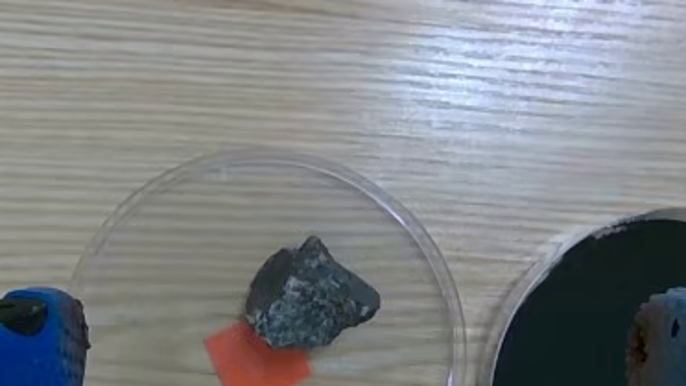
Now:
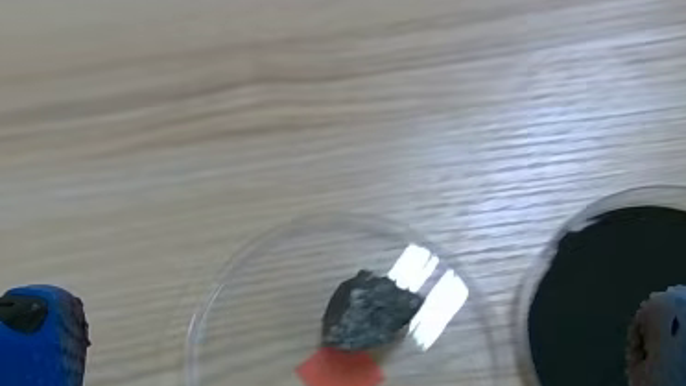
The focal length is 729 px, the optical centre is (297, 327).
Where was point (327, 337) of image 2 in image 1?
[249, 316]
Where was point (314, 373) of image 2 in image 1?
[227, 351]
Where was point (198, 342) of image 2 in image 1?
[88, 281]
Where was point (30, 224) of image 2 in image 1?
out of view
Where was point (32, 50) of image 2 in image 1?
out of view
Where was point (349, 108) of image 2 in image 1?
out of view
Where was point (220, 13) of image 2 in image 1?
out of view
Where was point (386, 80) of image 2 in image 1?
out of view
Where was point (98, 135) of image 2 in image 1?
out of view
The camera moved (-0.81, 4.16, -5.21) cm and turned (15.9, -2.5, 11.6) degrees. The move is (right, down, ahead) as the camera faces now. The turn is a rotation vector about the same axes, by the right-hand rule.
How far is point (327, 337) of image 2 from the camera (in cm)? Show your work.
Same point in image 1: (249, 316)
Lens distortion: small
Corrected for the turn = (249, 316) rotated by (-15.9, 2.5, -11.6) degrees = (299, 528)
Shift in y = 528 - 337 = 191 px
Pixels from centre = 528 - 327 = 201 px
Depth = (focal length × move down - pixels from centre × move ahead) / shift = (729 × 4.16 - 201 × (-5.21)) / 191 = (3032.64 - (-1047.21)) / 191 = 4079.85 / 191 = 21.4 cm
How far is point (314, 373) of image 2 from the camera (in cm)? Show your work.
Same point in image 1: (227, 351)
Lens distortion: small
Corrected for the turn = (227, 351) rotated by (-15.9, 2.5, -11.6) degrees = (284, 570)
Shift in y = 570 - 373 = 197 px
Pixels from centre = 570 - 327 = 243 px
Depth = (focal length × move down - pixels from centre × move ahead) / shift = (729 × 4.16 - 243 × (-5.21)) / 197 = (3032.64 - (-1266.03)) / 197 = 4298.67 / 197 = 21.8 cm
